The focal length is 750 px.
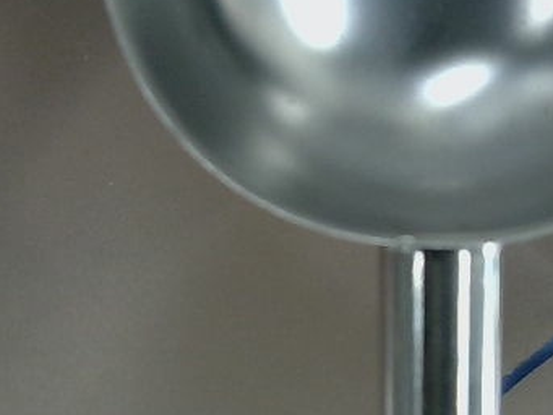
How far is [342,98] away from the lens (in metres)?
0.11

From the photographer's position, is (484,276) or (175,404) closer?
(484,276)

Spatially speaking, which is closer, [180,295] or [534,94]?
[534,94]

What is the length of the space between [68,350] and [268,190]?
0.30 m

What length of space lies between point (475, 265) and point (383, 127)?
29mm

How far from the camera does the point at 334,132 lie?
4.31 inches

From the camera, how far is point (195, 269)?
0.36 meters

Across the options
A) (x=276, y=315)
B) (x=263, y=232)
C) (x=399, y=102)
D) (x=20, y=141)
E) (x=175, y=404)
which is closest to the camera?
(x=399, y=102)

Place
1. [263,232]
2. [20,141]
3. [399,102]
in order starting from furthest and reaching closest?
[263,232]
[20,141]
[399,102]

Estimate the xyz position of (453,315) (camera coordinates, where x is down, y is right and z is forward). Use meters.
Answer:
(0.013, 0.020, 0.085)

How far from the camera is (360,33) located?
0.363ft

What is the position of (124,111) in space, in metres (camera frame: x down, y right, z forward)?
(-0.040, -0.062, 0.321)

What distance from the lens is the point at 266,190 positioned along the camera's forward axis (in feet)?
0.36

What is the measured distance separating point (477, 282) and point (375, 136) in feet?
0.10

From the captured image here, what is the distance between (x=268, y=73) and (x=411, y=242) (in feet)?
0.12

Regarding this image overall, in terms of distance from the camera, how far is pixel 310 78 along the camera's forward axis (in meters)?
0.11

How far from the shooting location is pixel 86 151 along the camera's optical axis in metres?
0.33

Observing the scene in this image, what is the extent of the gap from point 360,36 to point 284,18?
0.46 inches

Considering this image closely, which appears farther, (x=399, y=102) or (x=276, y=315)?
(x=276, y=315)

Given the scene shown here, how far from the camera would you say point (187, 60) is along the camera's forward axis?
115mm

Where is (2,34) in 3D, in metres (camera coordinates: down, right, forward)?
(-0.066, -0.105, 0.306)

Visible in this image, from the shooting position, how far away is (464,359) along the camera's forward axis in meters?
0.09

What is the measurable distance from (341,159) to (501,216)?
2.5cm
